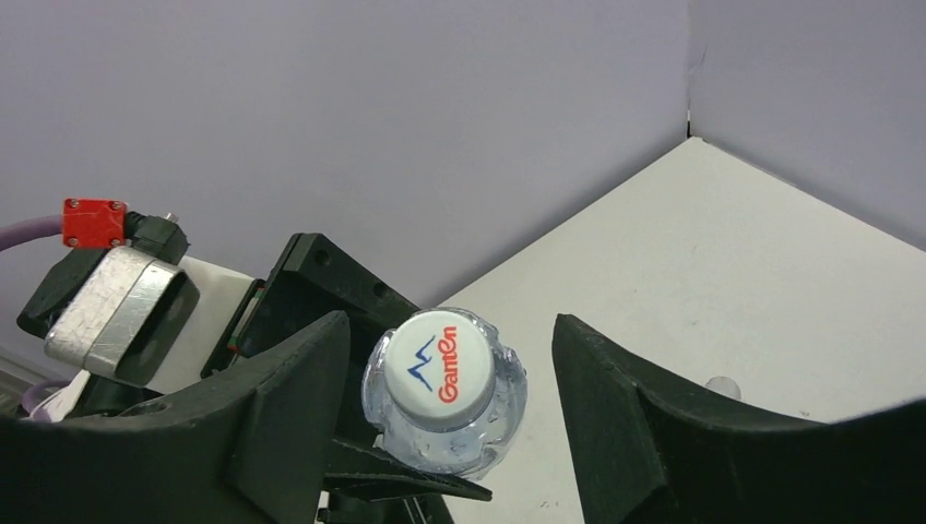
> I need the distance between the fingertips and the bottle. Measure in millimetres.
27 mm from the fingertips.
